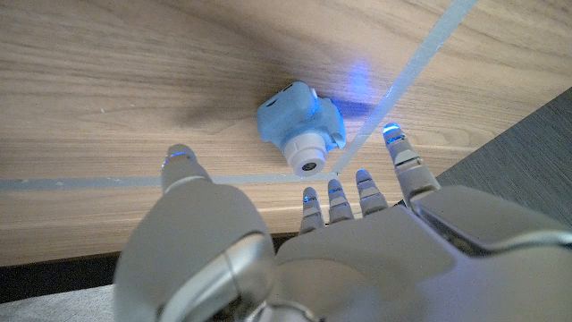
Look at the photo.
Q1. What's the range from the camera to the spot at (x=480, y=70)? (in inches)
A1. I'd say 7.1 in.

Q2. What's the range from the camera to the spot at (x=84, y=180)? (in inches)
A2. I'd say 8.1 in.

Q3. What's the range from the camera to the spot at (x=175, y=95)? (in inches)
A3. I'd say 5.8 in.

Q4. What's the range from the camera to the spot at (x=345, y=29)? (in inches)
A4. I'd say 5.2 in.

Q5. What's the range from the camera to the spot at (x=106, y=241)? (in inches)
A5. I'd say 13.4 in.

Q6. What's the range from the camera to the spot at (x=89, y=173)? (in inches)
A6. I'd say 7.8 in.

